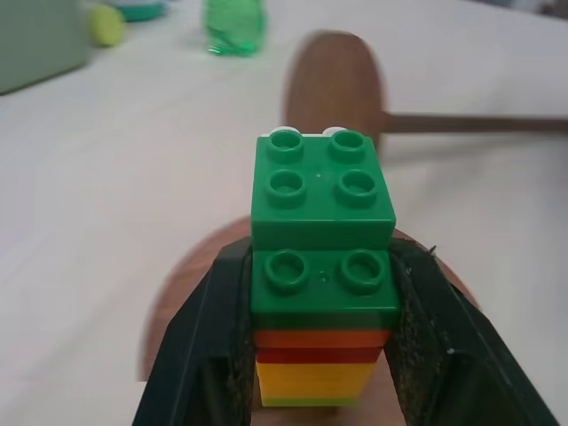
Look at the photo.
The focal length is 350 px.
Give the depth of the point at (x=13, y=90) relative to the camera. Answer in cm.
27.7
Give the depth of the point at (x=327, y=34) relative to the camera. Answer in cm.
18.1
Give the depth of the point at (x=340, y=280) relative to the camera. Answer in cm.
7.6
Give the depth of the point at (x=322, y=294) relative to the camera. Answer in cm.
7.4
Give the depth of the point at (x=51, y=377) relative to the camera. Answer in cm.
13.0
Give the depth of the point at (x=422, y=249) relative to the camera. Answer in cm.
8.0
